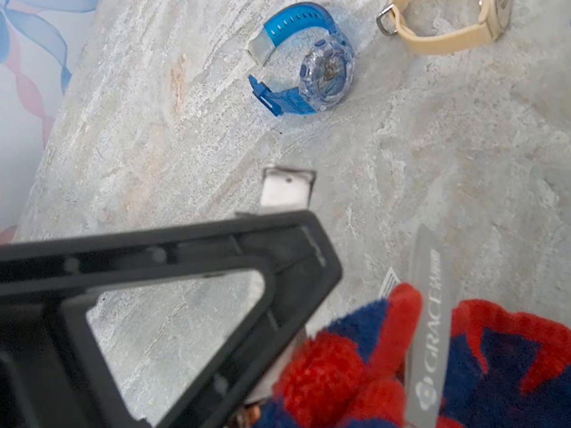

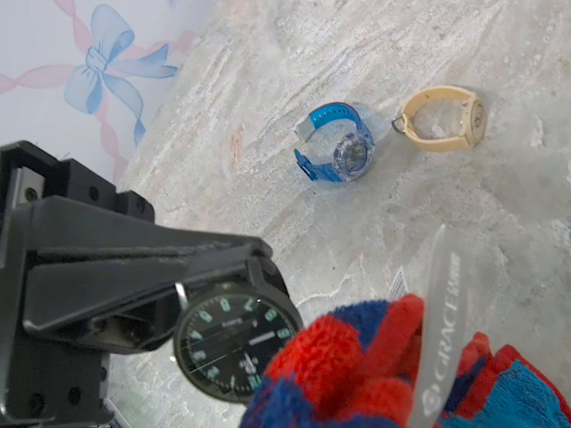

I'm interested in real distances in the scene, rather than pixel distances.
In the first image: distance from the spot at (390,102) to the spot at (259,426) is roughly 22.7 centimetres
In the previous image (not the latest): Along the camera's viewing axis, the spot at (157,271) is 8.3 centimetres out.
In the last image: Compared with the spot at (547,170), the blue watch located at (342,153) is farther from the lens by 7.5 centimetres.
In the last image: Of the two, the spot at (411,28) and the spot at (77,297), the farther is the spot at (411,28).
